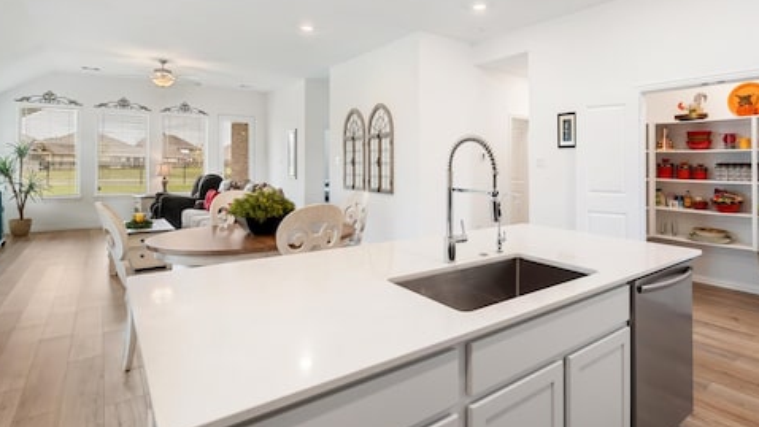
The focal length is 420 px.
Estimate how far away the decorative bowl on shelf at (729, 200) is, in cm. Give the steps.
Opposite edges: (710, 200), (744, 200)
Actual size ≈ 35.7 cm
Apparent size = 744 - 710 = 34 px
Depth = focal length × actual size / apparent size = 420 × 35.7 / 34 = 441.0 cm
